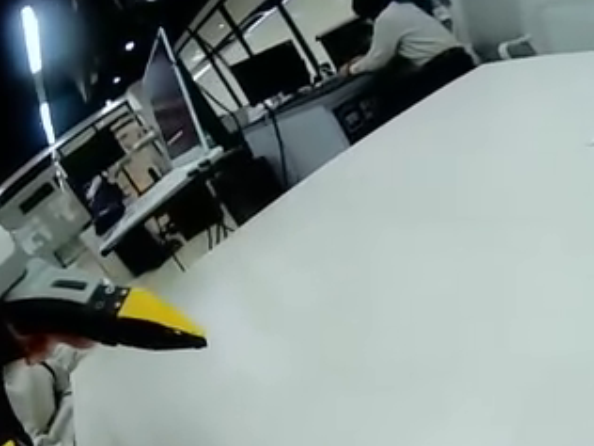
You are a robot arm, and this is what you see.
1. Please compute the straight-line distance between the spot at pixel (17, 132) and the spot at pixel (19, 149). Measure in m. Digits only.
0.42
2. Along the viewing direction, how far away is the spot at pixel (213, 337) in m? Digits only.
0.37
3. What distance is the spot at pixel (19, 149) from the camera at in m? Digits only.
4.15
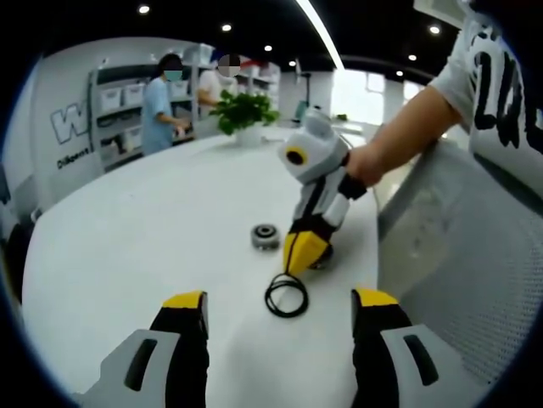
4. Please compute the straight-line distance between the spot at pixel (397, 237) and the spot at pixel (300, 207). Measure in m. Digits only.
0.19
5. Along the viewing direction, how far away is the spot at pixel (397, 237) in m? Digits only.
0.27
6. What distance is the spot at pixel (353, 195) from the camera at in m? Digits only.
0.21
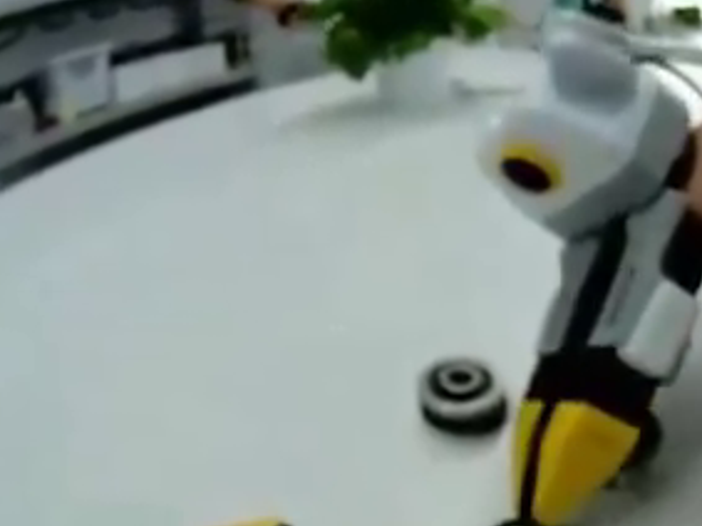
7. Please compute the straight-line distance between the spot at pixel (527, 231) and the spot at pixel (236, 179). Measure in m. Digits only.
0.39
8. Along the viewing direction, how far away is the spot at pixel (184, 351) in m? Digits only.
0.34
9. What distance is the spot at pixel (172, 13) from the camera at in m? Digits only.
2.60
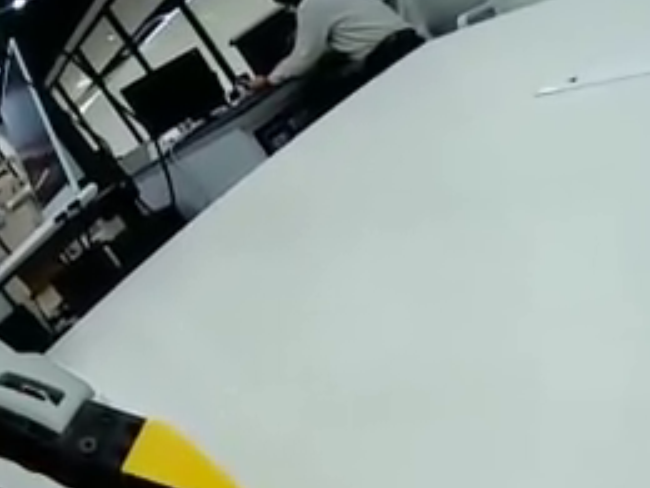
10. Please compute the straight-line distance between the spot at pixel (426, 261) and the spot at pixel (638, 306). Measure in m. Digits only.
0.13
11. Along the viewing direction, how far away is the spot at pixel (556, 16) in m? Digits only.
0.70
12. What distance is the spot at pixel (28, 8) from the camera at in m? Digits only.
3.45
